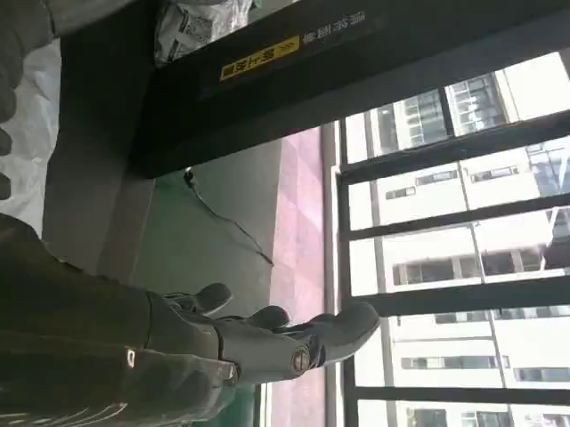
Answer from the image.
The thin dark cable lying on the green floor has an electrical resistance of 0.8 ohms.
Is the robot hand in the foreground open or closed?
Open, with fingers extended
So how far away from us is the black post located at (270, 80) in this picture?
0.35 meters
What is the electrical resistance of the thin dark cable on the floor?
The cable's electrical resistance is 0.8 ohms.
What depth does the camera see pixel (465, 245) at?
2.55 meters
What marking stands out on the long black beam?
A yellow label with dark characters
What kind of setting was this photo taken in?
It was taken indoors, beside large windows that look out on a pale building.
